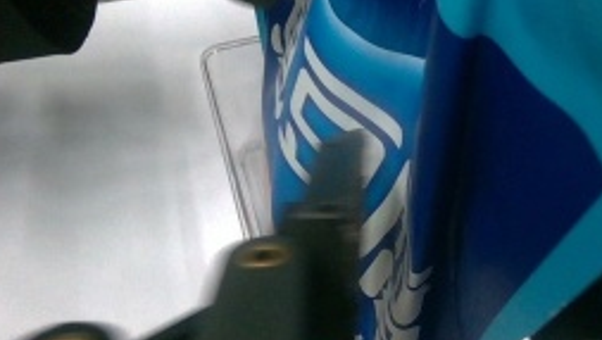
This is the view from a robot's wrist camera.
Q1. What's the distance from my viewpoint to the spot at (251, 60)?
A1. about 269 millimetres

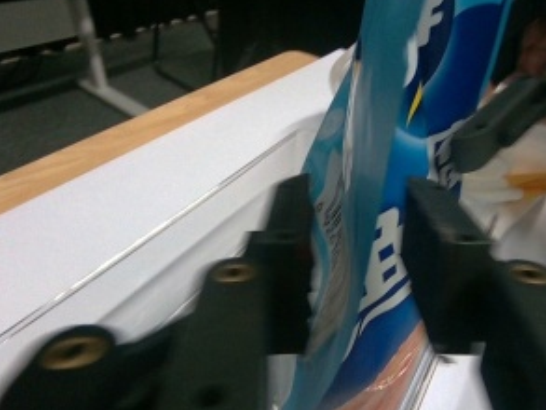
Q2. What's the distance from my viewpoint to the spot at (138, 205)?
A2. about 358 millimetres

